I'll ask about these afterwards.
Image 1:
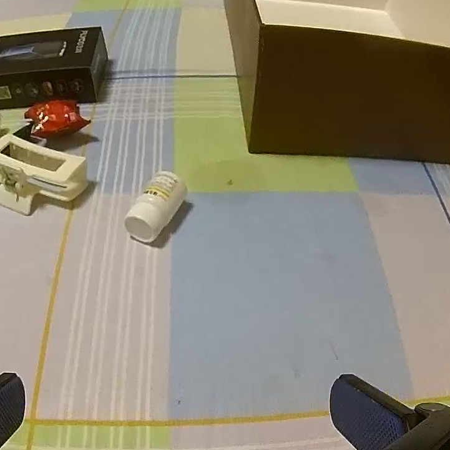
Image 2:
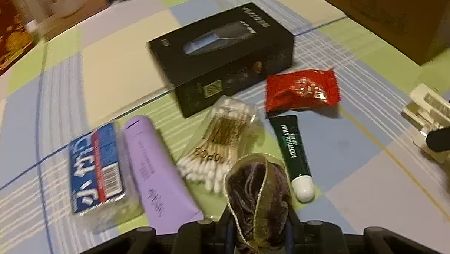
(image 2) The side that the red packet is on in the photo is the right.
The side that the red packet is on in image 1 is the left.
